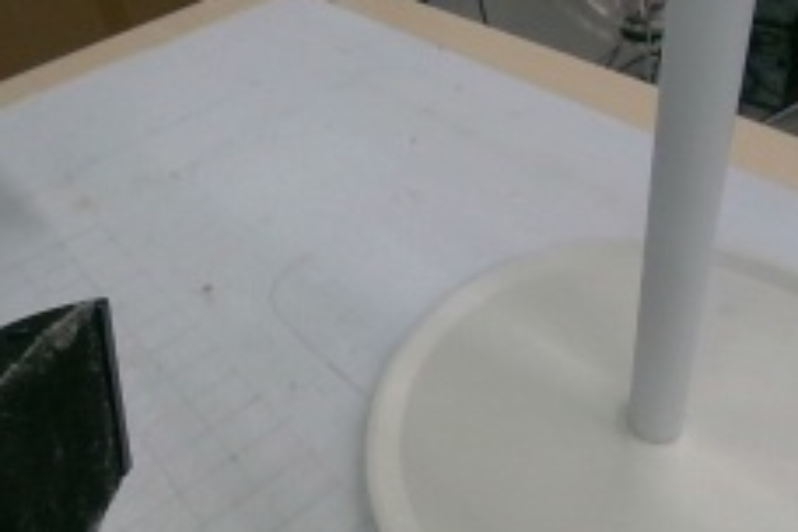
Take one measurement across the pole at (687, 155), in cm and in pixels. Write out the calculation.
Real span ~ 1.8 cm
Opposite edges: (654, 150), (727, 162)
Span in pixels = sqrt((727 - 654)**2 + (162 - 150)**2) = 74 px
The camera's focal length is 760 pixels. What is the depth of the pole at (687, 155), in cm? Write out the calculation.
Distance from the camera = focal length * real span / span in pixels = 760 * 1.8 / 74 = 18.5 cm
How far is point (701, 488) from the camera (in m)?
0.25
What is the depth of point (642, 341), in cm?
23.9
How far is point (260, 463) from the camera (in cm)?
29.2
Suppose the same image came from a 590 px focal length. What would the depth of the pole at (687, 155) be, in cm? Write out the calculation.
Distance from the camera = focal length * real span / span in pixels = 590 * 1.8 / 74 = 14.4 cm
